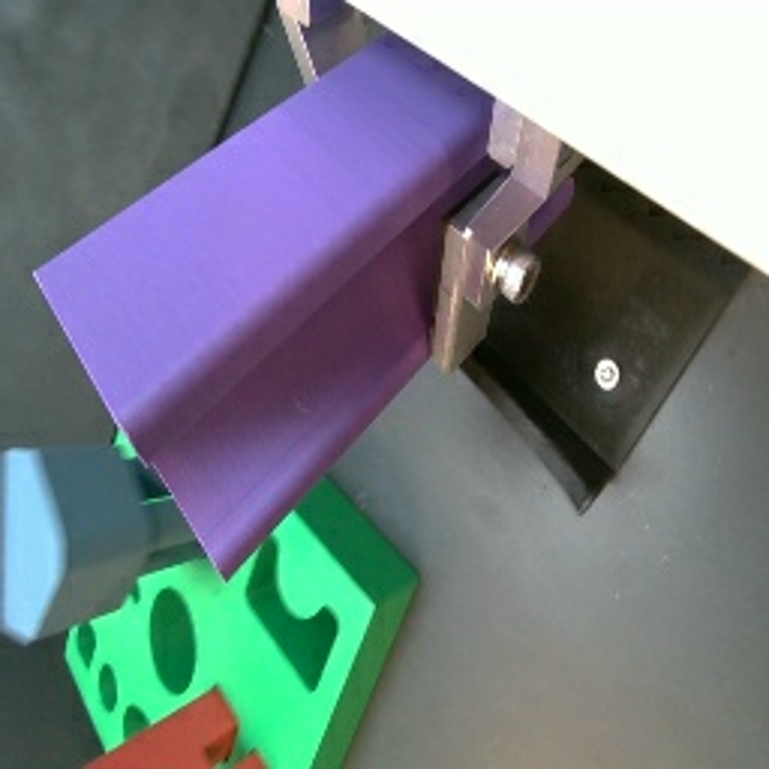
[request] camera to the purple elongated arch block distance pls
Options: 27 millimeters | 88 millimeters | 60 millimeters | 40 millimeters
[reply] 88 millimeters
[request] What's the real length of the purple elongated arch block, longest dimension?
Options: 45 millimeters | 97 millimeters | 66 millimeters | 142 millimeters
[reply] 97 millimeters
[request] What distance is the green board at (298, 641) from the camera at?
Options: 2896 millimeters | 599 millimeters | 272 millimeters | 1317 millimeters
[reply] 272 millimeters
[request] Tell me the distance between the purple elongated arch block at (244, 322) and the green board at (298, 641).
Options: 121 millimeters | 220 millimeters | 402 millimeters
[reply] 220 millimeters
